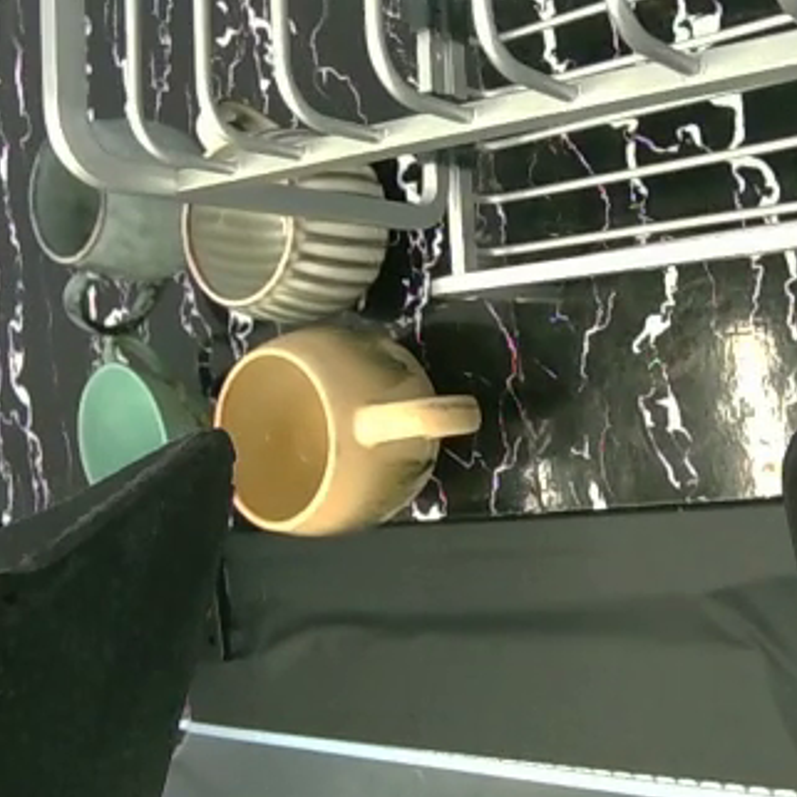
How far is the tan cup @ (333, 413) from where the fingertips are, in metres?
0.293 m
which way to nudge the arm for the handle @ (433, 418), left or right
Left
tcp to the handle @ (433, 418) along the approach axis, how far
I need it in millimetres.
160 mm
